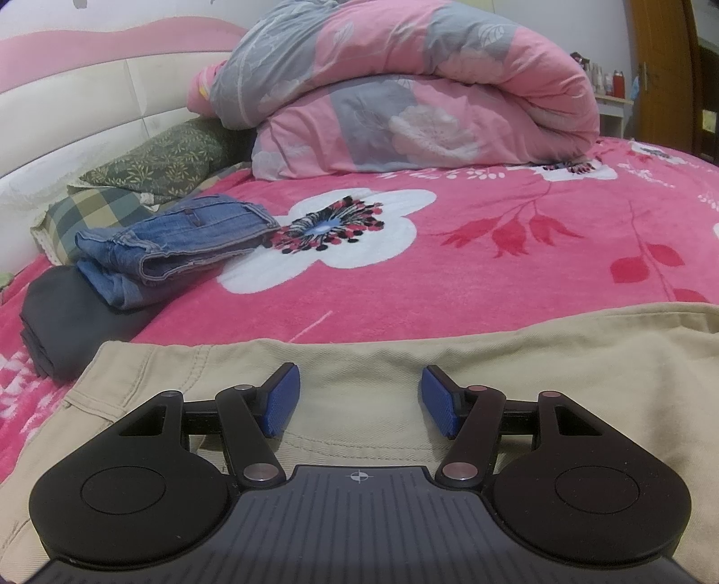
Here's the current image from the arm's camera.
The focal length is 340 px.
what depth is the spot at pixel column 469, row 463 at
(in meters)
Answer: 0.064 meters
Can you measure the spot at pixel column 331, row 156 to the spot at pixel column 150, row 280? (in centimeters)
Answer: 40.1 centimeters
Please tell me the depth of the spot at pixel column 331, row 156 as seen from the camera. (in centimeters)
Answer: 54.3 centimeters
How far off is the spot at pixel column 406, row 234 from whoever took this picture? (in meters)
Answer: 0.323 meters
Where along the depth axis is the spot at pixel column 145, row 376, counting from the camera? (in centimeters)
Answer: 14.3 centimeters
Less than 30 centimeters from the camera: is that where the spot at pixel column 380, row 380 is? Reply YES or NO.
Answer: YES
